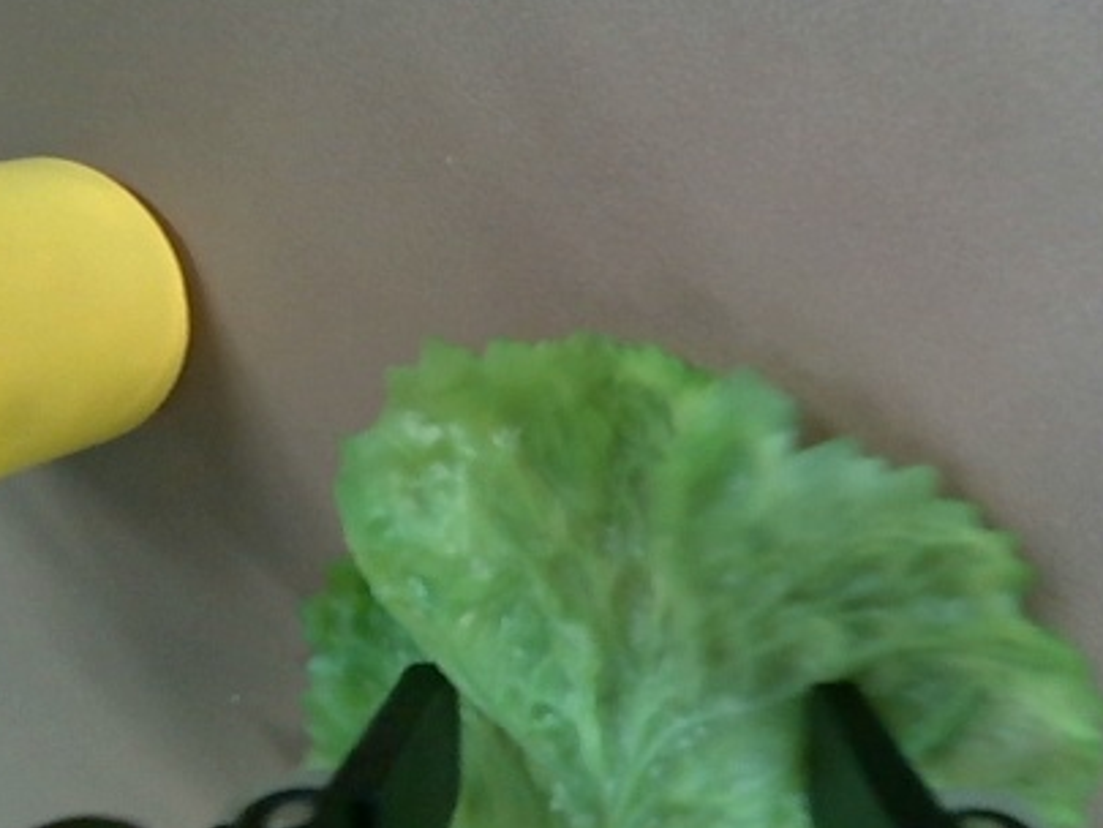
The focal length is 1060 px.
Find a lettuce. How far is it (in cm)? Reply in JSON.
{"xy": [600, 527], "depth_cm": 12.6}
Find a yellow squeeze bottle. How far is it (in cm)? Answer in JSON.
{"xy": [12, 320], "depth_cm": 13.9}
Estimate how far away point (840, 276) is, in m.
0.140
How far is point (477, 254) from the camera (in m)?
0.154
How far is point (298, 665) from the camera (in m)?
0.176
